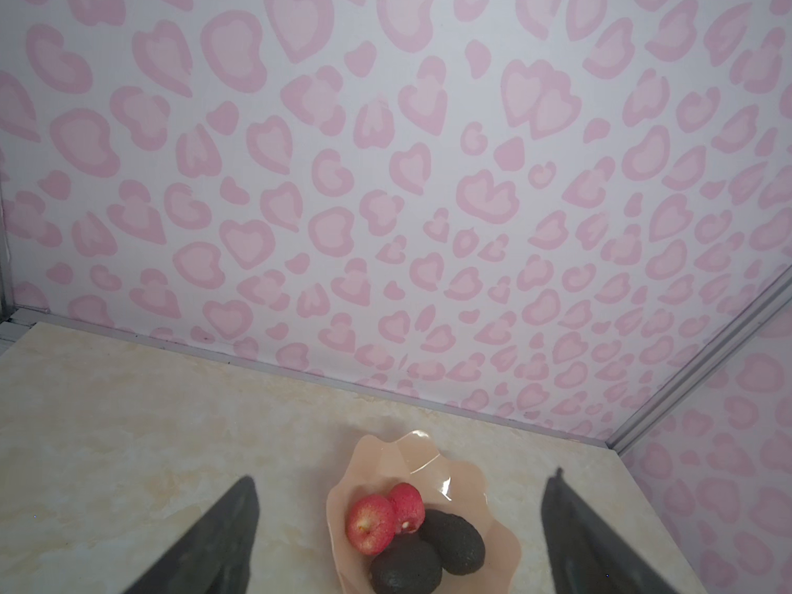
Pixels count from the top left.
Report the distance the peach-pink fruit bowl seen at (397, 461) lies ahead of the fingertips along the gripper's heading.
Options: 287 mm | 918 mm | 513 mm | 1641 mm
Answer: 287 mm
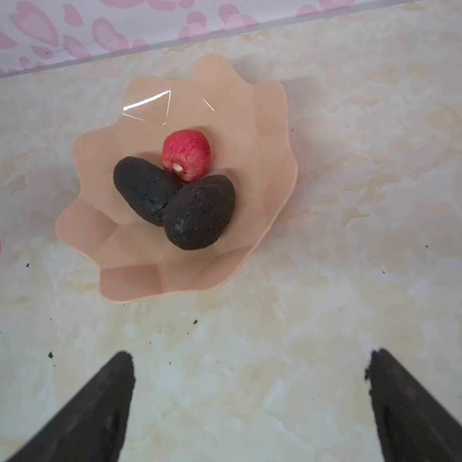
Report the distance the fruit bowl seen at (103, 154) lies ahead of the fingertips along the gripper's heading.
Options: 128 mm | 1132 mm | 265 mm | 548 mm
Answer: 265 mm
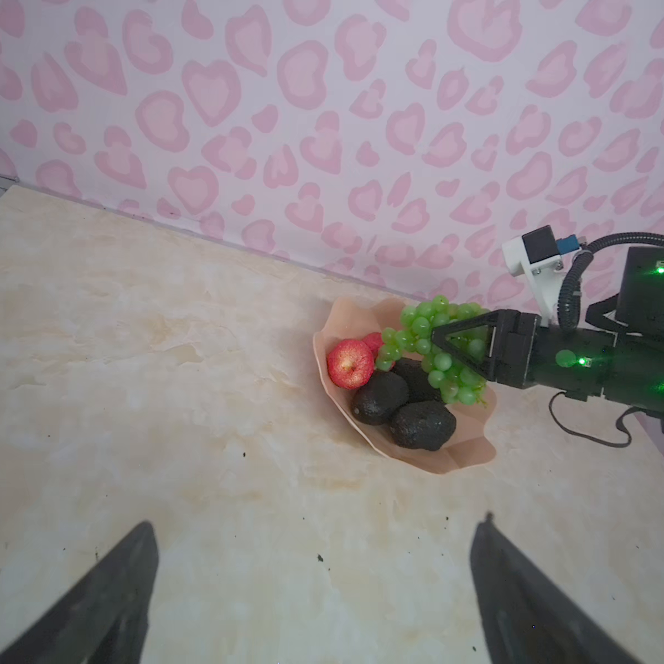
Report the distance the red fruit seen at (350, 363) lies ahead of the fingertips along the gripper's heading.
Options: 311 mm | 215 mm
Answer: 311 mm
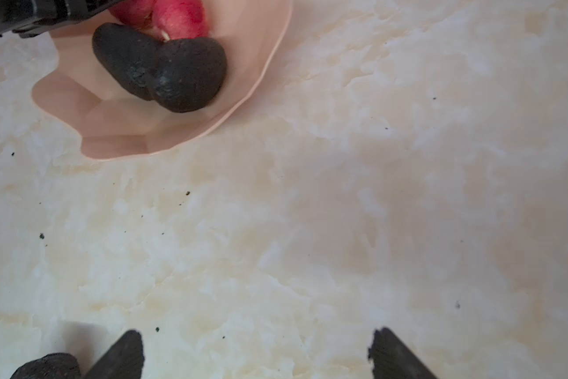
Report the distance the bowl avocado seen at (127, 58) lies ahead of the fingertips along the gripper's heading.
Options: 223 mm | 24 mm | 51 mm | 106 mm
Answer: 223 mm
